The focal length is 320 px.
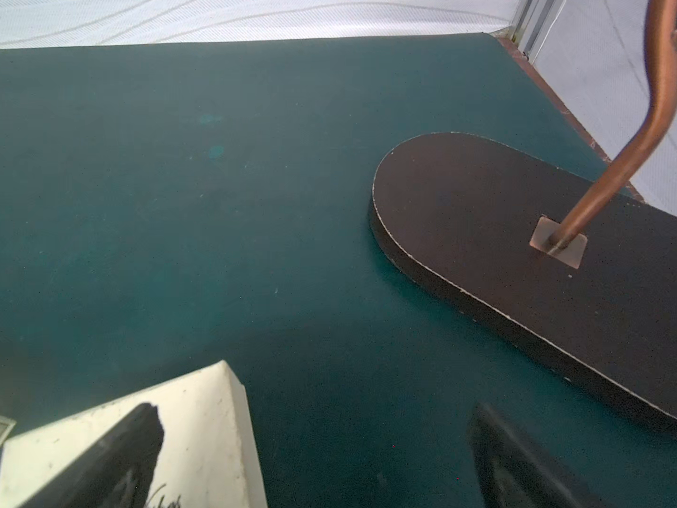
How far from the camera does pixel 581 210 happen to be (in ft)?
0.529

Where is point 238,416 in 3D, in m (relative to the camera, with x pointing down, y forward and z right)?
(0.056, 0.117, -0.038)

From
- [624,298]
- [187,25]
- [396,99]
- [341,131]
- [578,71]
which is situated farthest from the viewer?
[578,71]

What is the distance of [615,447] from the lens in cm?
16.4

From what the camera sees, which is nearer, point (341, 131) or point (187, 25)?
point (341, 131)

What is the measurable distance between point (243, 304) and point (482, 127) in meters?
0.252

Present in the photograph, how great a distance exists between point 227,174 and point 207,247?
0.212ft

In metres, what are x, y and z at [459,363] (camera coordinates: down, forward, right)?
(0.053, 0.177, 0.062)

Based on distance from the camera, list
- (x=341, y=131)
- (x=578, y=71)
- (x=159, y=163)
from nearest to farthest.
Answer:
1. (x=159, y=163)
2. (x=341, y=131)
3. (x=578, y=71)

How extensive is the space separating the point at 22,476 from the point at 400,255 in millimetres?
183

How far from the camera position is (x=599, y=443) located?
0.164 m

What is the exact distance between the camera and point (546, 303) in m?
0.180

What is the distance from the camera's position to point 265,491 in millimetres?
135

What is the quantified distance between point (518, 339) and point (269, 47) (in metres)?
0.360

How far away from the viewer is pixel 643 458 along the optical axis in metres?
0.163

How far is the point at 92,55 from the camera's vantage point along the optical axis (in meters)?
0.316

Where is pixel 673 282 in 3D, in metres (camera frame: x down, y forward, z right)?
(0.014, 0.195, 0.179)

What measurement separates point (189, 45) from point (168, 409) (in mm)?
379

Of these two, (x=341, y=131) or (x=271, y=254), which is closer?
(x=271, y=254)

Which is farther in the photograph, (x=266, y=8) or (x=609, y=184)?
(x=266, y=8)

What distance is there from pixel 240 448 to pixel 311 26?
0.411 metres

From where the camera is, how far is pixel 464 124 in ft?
0.970

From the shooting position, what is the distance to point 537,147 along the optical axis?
288mm
